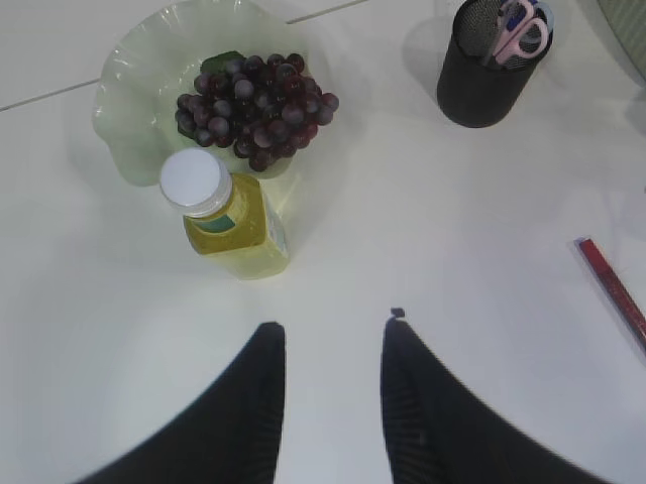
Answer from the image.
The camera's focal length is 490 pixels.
From the end effector fingertips to the bottle seen at (227, 216) it is 8.9 inches.
